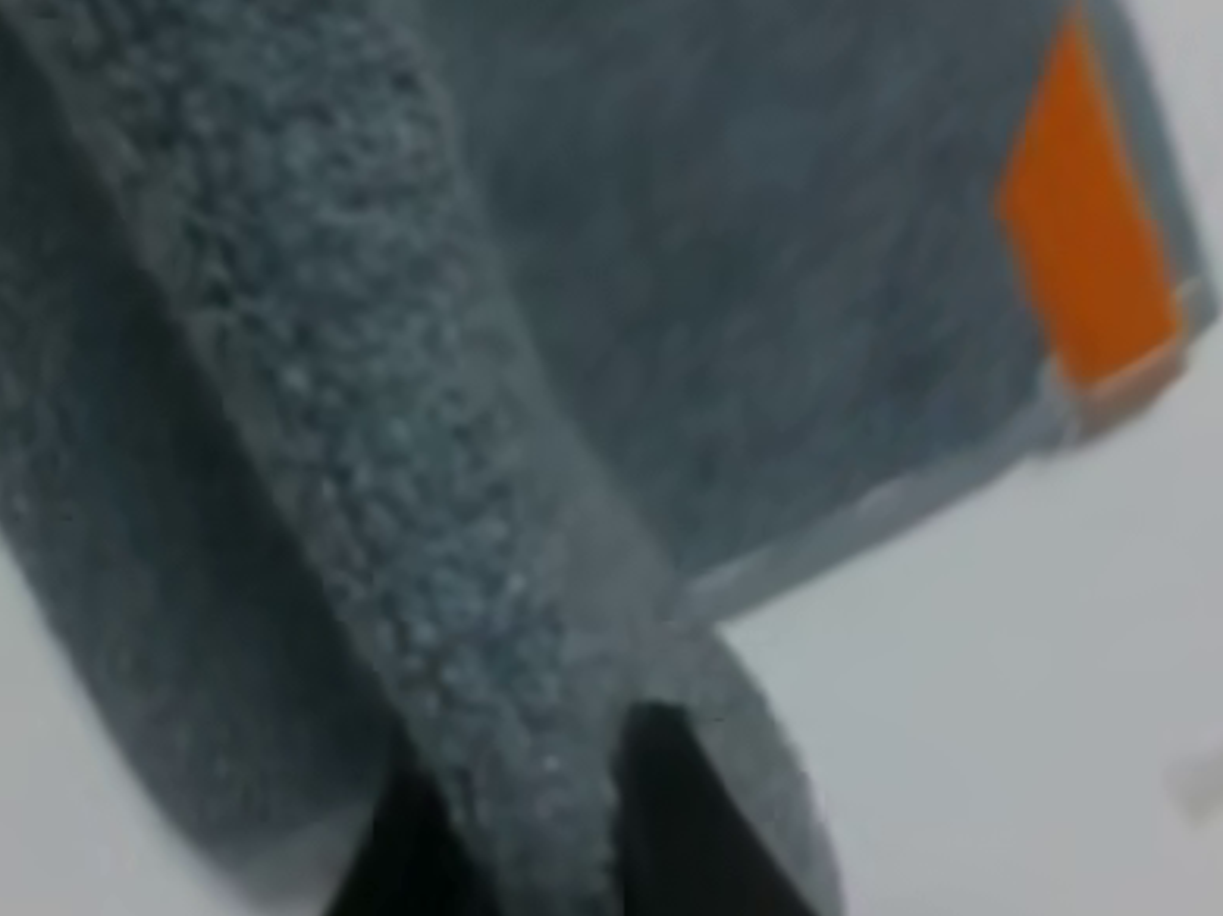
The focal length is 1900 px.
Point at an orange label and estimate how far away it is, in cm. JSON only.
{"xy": [1095, 243], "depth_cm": 26.2}
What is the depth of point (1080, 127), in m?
0.26
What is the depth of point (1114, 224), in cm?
26.2
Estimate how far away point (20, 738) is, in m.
0.26
